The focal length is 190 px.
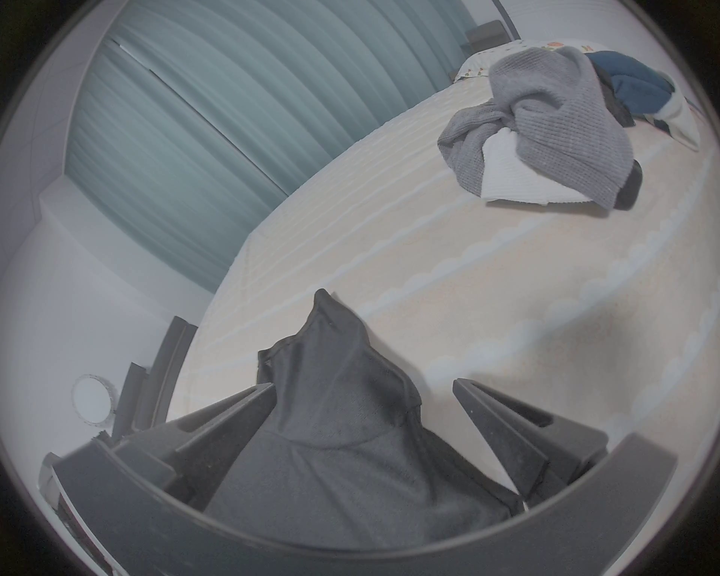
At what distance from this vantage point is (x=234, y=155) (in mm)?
993

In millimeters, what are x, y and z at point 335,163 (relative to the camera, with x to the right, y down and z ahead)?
(-105, -550, 764)

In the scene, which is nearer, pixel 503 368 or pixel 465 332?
pixel 503 368

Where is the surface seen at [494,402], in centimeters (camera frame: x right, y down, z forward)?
(5.3, 4.5, 6.0)

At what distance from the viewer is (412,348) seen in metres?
0.139

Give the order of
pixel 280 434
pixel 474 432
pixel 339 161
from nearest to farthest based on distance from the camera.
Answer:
pixel 474 432 → pixel 280 434 → pixel 339 161

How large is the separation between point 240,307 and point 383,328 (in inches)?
16.98

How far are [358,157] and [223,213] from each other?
1317mm

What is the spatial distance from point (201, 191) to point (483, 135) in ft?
5.785

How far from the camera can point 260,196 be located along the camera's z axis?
48.55 inches

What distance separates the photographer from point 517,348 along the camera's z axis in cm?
9.5

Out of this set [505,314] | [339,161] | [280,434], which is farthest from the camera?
[339,161]

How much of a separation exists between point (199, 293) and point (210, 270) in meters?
0.510

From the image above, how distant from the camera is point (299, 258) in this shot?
1.196ft

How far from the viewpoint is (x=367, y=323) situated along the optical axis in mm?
178

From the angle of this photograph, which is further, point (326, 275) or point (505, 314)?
point (326, 275)

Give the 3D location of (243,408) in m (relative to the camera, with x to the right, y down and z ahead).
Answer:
(-0.046, 0.047, 0.062)

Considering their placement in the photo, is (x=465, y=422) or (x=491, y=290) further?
(x=491, y=290)

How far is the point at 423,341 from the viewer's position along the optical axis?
0.137 meters

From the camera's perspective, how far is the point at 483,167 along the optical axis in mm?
153

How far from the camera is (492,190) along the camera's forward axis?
0.465ft

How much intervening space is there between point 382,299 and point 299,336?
0.362ft

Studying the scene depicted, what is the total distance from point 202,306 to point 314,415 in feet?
8.768
